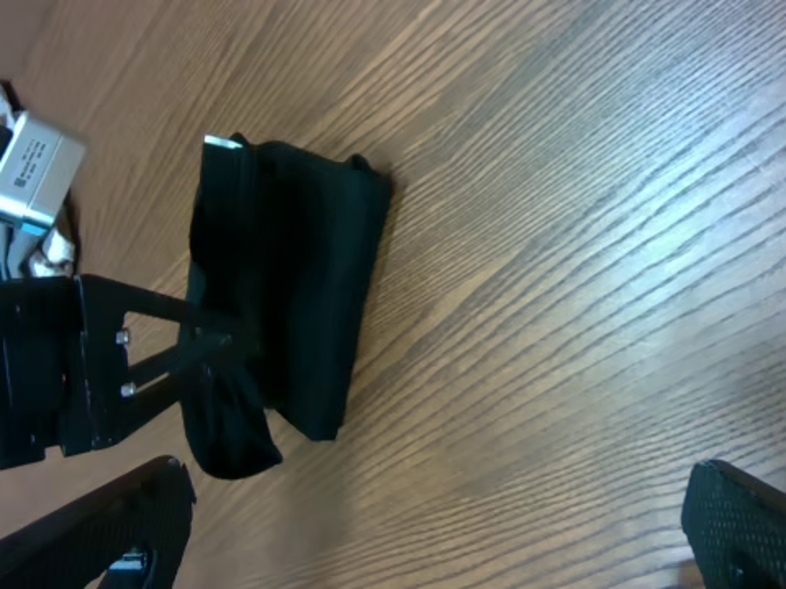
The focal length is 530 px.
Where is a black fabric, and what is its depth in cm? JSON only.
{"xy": [290, 206], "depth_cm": 38.1}
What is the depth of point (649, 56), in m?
0.265
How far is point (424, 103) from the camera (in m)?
0.338
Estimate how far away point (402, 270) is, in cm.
35.6
